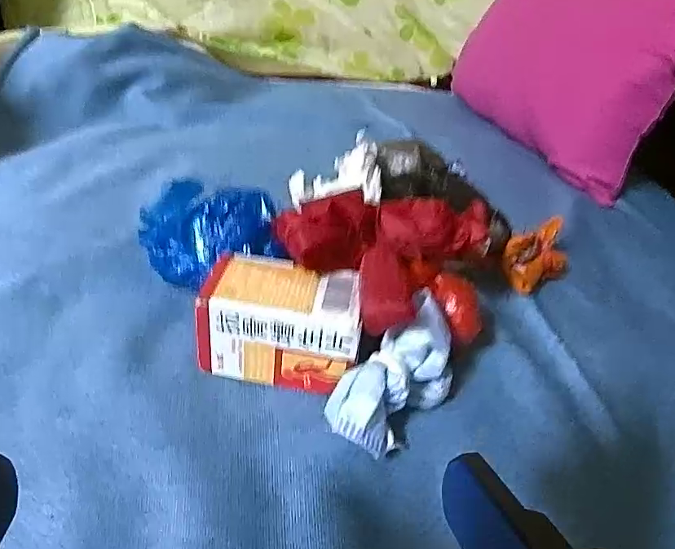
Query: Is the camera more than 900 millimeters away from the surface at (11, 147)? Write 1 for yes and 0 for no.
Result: 0
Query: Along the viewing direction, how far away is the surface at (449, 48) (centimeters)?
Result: 90.5
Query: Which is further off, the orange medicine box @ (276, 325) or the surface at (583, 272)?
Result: surface at (583, 272)
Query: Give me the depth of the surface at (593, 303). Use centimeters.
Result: 36.4
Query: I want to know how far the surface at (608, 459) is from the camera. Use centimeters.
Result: 24.3
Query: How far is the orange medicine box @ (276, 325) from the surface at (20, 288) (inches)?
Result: 7.1
